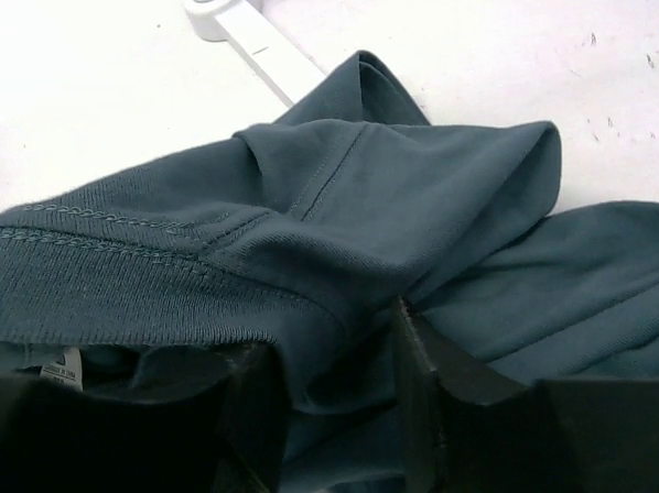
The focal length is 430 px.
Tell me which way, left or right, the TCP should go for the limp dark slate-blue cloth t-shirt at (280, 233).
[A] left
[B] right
A
